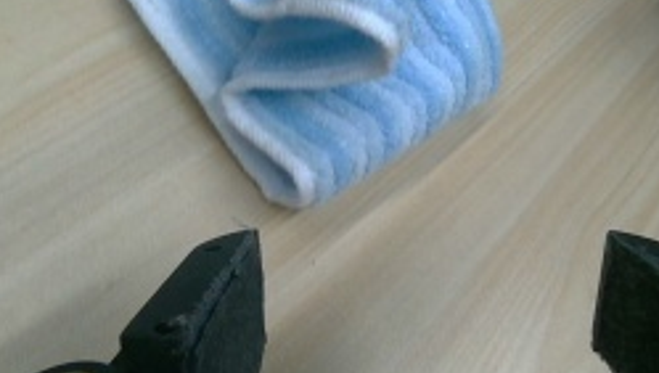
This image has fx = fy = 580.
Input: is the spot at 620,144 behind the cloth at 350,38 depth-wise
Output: Yep
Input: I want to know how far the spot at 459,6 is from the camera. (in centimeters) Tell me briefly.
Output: The spot at 459,6 appears at a camera distance of 17.8 centimeters.
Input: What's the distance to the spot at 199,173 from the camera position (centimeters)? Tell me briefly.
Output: Looking through the camera, the spot at 199,173 is about 16.2 centimeters away.
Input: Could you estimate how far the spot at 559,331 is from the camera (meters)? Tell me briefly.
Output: From the lens, the spot at 559,331 is about 0.173 meters away.
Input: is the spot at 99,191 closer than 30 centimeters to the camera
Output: Yep
